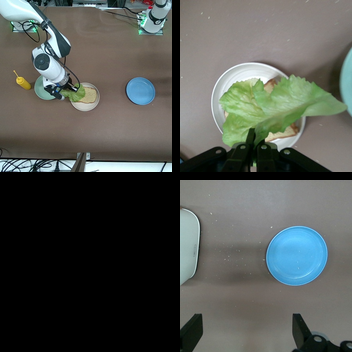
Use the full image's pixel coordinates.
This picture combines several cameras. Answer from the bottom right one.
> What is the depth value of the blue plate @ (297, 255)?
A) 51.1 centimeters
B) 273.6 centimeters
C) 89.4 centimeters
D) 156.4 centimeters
A
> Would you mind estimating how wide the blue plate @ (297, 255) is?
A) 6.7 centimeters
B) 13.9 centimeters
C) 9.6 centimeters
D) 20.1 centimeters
D
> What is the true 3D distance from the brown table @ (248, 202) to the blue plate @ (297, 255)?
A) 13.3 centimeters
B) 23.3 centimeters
B
